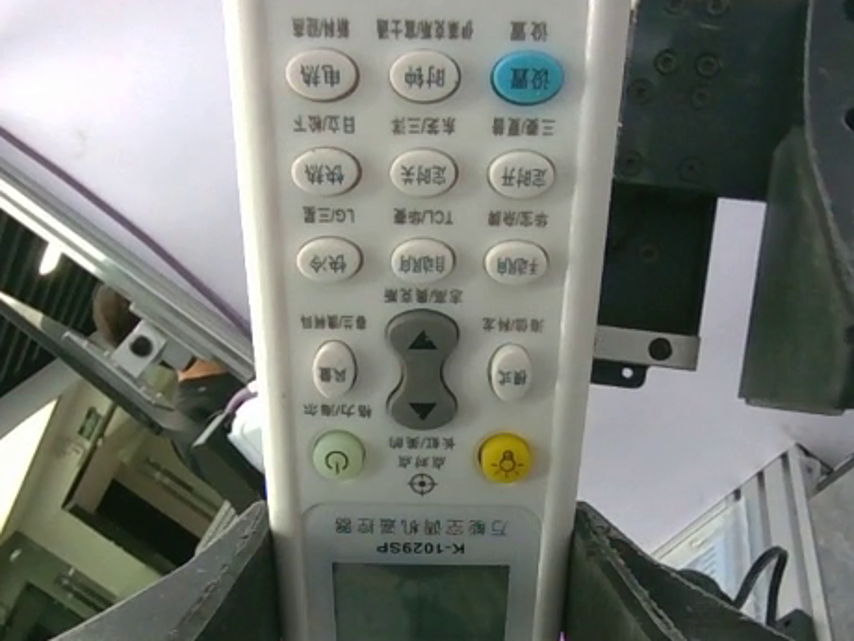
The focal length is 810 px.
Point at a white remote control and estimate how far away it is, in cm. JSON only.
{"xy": [424, 90], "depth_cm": 10.1}
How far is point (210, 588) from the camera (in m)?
0.101
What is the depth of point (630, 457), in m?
0.812
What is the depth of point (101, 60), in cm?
73.5
